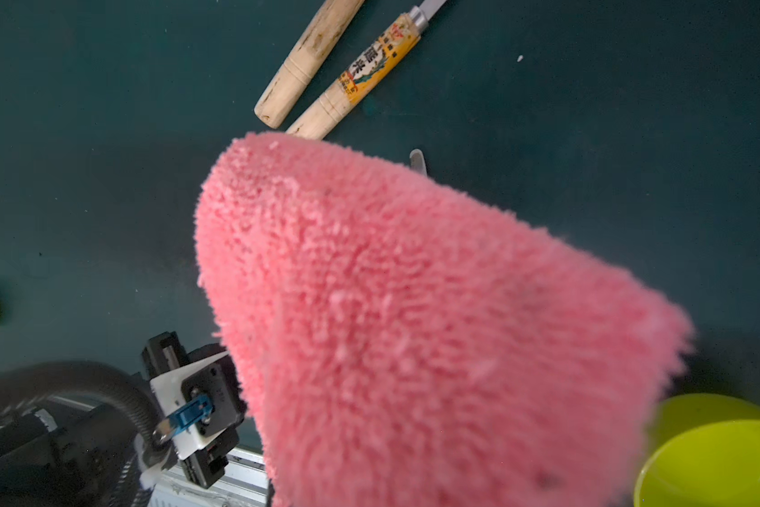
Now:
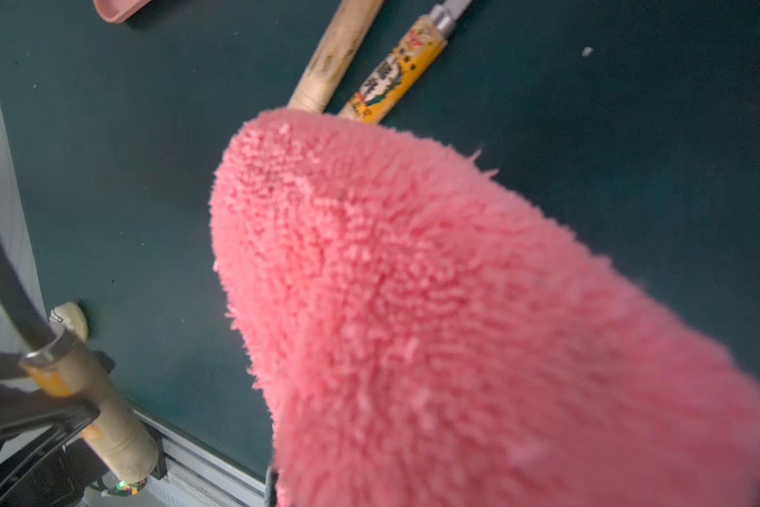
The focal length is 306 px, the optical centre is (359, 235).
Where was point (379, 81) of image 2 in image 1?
[366, 63]
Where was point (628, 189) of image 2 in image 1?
[544, 160]
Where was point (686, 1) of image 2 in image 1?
[582, 30]
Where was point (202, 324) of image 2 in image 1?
[166, 292]
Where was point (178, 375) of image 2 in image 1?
[133, 349]
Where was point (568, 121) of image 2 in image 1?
[507, 108]
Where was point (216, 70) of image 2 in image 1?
[194, 34]
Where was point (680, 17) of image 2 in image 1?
[578, 41]
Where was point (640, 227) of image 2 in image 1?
[551, 188]
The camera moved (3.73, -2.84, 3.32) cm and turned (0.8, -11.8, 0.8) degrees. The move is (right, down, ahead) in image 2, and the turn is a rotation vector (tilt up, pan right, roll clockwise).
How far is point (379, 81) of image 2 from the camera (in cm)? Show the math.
Match in image 1: (366, 63)
Lens distortion: small, but non-square pixels can throw off triangulation
Estimated depth ≈ 19.2 cm
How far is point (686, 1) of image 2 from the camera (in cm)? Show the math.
Match in image 1: (582, 30)
Lens distortion: small, but non-square pixels can throw off triangulation
Estimated depth ≈ 14.0 cm
